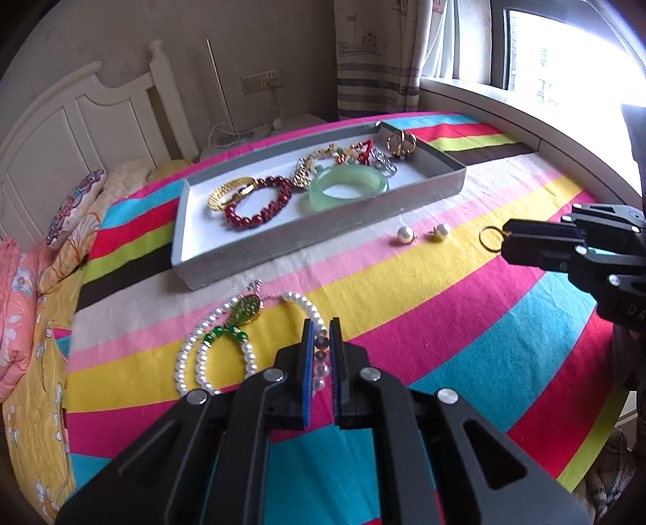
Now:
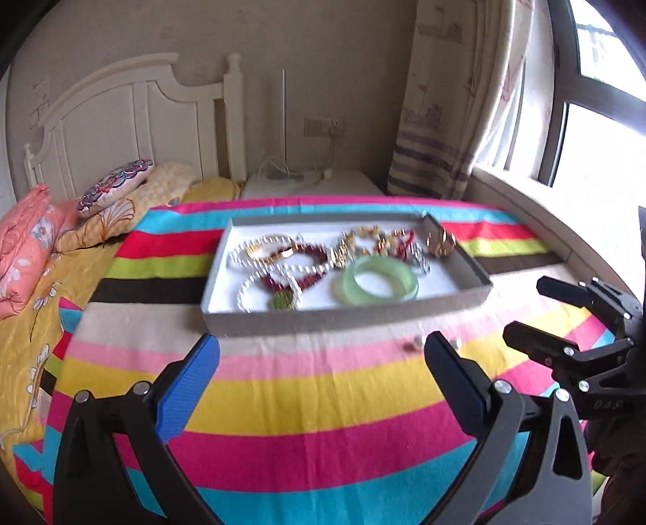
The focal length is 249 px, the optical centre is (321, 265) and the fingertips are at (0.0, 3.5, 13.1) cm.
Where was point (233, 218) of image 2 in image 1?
[189, 178]
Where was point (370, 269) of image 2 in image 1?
[335, 182]
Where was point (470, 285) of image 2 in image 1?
[443, 172]
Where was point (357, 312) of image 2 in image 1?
[330, 218]
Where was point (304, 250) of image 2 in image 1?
[264, 184]
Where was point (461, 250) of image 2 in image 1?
[424, 145]
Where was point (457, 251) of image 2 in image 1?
[420, 148]
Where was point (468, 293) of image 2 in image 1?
[443, 178]
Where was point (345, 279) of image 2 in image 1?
[310, 194]
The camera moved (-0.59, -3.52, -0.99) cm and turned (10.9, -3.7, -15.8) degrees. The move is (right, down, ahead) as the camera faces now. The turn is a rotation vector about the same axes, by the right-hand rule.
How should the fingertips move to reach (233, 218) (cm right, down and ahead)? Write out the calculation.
Same point in image 1: (189, 178)
Lens distortion: too large to triangulate
Depth by eye ~ 31.4 cm
Right of the camera ~ -11.7 cm
Down from the camera ~ -6.4 cm
Offset = (right, down, depth) - fingertips = (-11.7, -6.4, 31.4) - (0.0, 3.5, 13.1) = (-11.7, -9.9, 18.3) cm
If I closed now, would that point be between the fingertips? no
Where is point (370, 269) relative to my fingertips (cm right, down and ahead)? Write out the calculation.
Same point in image 1: (335, 182)
Lens distortion: too large to triangulate
Depth by eye ~ 27.6 cm
Right of the camera = (x - centre x) * depth / focal length = (370 - 321) * 27.6 / 249 = 5.4 cm
Down from the camera = (y - centre y) * depth / focal length = (269 - 265) * 27.6 / 249 = 0.4 cm
Offset = (right, down, depth) - fingertips = (5.4, 0.4, 27.6) - (0.0, 3.5, 13.1) = (5.4, -3.1, 14.5) cm
If I closed now, would that point be between the fingertips? no
